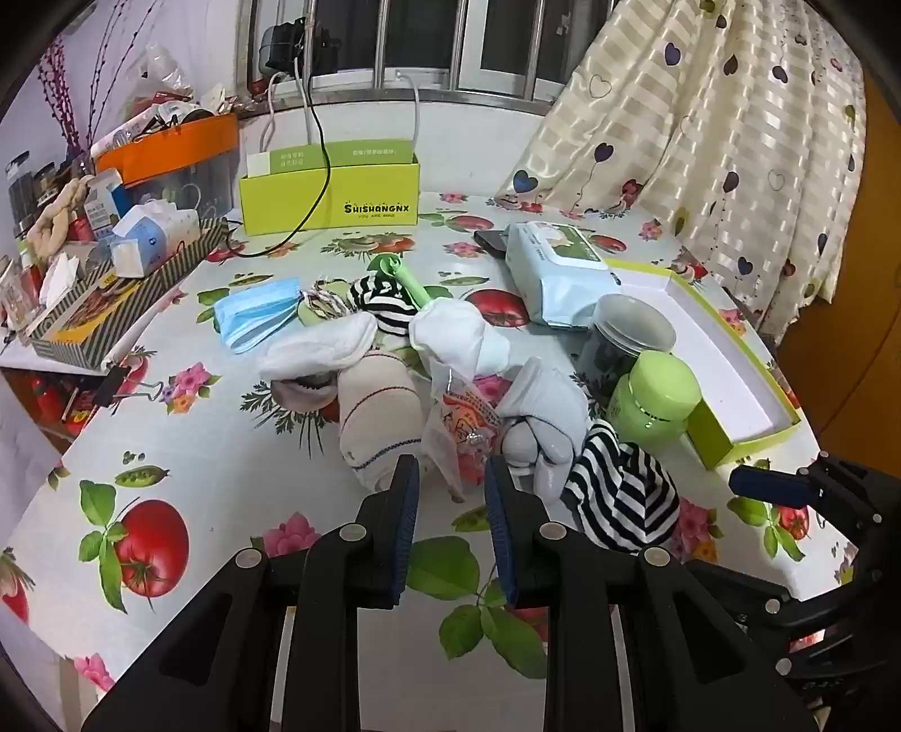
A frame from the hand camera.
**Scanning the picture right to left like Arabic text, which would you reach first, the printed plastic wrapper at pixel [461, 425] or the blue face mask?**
the printed plastic wrapper

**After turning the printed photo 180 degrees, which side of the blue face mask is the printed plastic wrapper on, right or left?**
left

